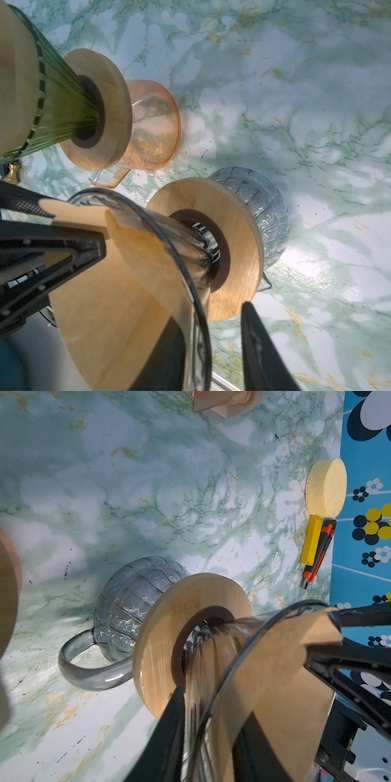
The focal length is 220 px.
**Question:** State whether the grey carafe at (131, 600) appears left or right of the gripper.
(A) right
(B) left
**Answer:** B

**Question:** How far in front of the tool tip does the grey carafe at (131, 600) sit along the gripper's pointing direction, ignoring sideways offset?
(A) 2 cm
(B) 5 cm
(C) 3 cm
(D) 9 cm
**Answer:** D

